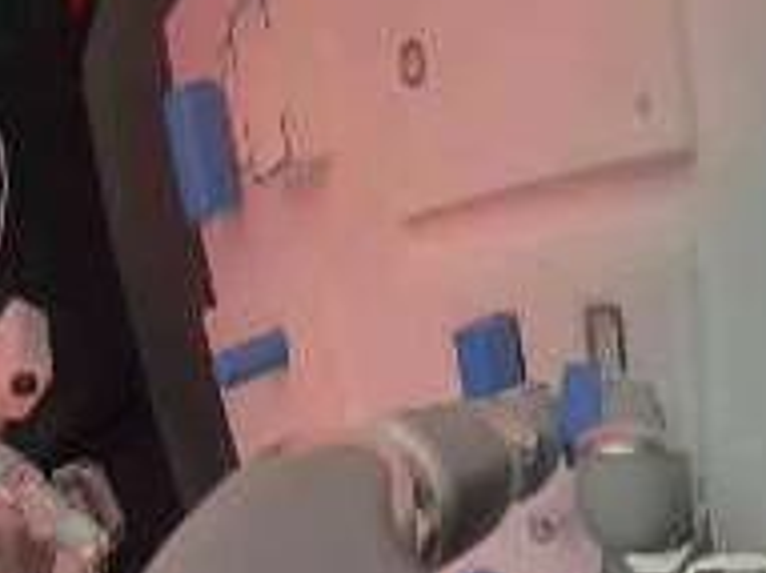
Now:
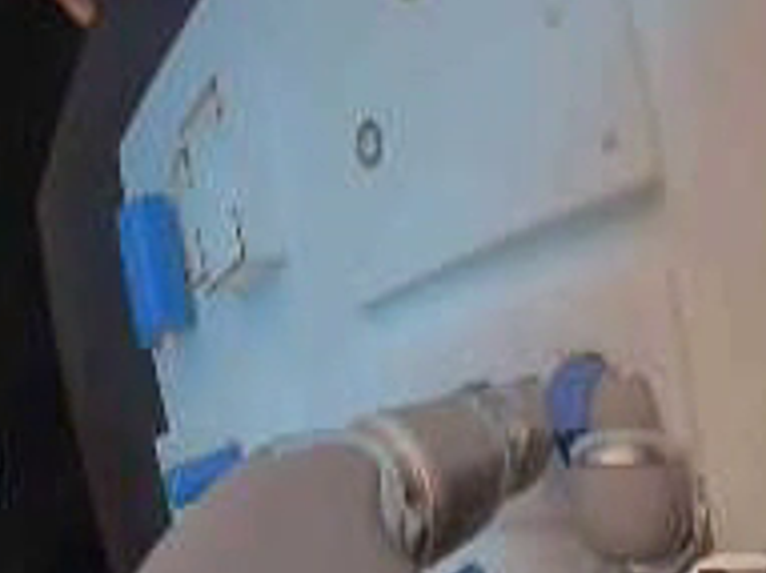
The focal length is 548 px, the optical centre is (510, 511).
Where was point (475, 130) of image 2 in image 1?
[515, 69]
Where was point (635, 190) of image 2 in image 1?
[666, 156]
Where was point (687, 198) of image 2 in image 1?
[716, 171]
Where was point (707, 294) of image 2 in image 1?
[727, 268]
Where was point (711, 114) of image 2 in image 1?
[748, 91]
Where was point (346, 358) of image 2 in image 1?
[387, 264]
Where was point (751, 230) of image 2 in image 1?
out of view
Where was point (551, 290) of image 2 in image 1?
[580, 236]
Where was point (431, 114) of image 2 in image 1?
[473, 45]
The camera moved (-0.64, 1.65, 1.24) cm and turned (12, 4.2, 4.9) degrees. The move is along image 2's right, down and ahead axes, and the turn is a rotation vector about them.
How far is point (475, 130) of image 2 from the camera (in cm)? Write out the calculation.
Same point in image 1: (515, 69)
Lens distortion: too large to triangulate
Depth ~ 13.6 cm
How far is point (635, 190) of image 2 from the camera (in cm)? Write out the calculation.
Same point in image 1: (666, 156)
Lens distortion: too large to triangulate
Depth ~ 11.9 cm
